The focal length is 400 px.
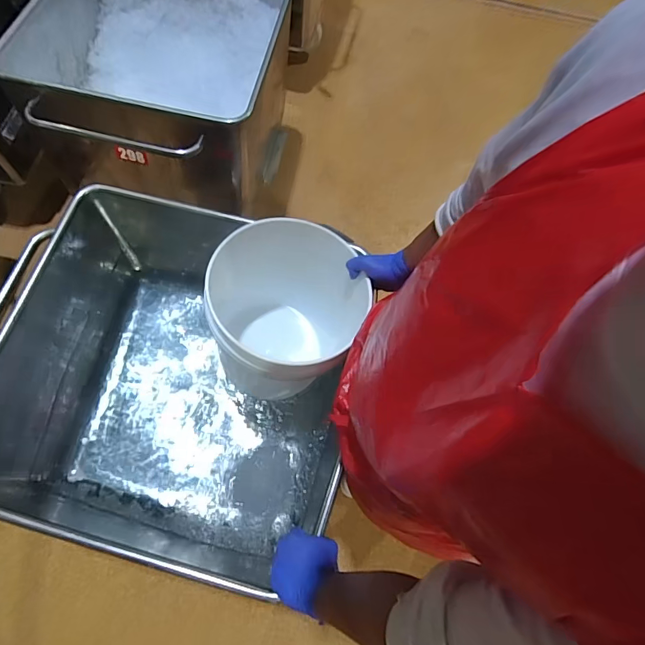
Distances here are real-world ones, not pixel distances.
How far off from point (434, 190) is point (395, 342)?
1.572m

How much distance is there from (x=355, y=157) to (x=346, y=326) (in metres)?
1.312

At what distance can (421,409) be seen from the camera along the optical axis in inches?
12.98

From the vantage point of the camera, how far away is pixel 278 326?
96.9 cm

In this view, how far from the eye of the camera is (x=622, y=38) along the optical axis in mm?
235

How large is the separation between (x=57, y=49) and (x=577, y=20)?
245.2 centimetres

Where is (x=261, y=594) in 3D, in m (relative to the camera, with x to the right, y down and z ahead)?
(-0.098, 0.417, 0.609)

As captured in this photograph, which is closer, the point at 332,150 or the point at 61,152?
the point at 61,152

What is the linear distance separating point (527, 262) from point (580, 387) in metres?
0.077

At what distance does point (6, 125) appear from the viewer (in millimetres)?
1122

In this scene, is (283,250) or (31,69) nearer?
(283,250)

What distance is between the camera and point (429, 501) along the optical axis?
0.336 meters

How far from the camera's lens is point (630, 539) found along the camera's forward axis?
19.0 centimetres

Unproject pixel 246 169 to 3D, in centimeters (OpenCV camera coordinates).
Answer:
(-26.6, -52.0, 133.5)

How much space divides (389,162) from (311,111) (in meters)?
0.432

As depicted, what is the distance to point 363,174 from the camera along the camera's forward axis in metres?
1.843

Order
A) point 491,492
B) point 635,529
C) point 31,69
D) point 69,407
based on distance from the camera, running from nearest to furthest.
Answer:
1. point 635,529
2. point 491,492
3. point 69,407
4. point 31,69

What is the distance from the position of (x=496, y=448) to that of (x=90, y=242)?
46.10 inches

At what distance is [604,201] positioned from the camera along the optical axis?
21.2 cm

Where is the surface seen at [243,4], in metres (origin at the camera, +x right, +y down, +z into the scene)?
(-0.253, -0.982, 1.213)

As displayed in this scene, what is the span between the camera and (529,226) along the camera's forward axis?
0.243 metres

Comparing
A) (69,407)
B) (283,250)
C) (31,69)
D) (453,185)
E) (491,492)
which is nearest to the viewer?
(491,492)

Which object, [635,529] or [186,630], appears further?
[186,630]
